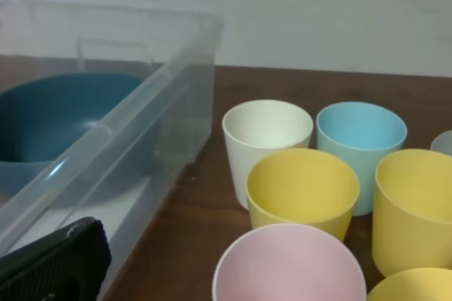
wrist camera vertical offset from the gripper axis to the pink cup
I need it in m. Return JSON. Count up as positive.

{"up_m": -0.116}

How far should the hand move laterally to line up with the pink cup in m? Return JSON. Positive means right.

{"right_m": 0.005}

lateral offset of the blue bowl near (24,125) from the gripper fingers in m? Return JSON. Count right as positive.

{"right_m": -0.252}

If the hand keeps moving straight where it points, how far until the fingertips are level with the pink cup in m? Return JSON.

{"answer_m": 0.096}

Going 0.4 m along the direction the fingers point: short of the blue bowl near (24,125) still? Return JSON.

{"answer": false}

